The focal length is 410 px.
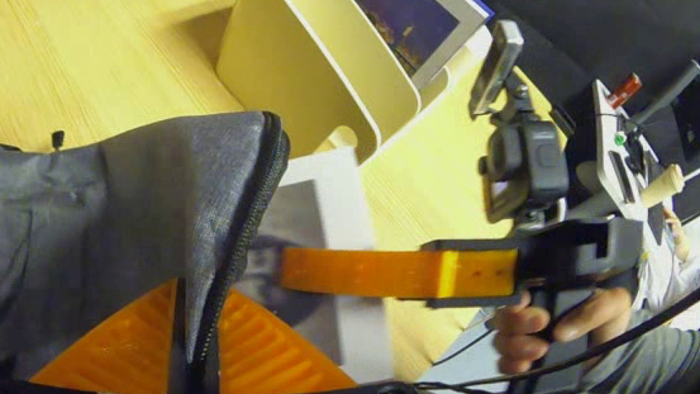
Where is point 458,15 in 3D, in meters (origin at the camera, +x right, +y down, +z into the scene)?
(0.127, -0.195, 0.373)

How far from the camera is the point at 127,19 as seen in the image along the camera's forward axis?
0.41 meters

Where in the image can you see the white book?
(329,218)

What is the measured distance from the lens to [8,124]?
291mm

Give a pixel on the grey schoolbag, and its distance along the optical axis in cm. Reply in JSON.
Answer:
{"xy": [38, 231], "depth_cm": 25.0}

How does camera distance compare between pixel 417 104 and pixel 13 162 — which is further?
pixel 417 104

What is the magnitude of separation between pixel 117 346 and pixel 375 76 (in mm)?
399

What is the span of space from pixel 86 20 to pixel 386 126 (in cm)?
40.1

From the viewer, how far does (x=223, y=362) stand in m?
0.10

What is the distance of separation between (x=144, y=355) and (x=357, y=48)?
0.41 meters

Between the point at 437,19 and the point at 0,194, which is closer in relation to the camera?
the point at 0,194

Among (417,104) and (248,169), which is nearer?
(248,169)

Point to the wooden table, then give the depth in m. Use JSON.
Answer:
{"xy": [52, 27], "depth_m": 0.349}

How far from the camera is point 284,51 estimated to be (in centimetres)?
37.1

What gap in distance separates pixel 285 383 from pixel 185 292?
0.182ft

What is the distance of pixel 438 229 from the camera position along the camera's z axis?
563 mm

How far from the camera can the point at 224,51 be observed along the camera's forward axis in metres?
0.42

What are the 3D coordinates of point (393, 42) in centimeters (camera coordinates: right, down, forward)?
(6.1, -19.6, 44.5)

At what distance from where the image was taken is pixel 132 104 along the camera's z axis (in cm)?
38.1

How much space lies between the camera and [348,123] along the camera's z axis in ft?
1.23
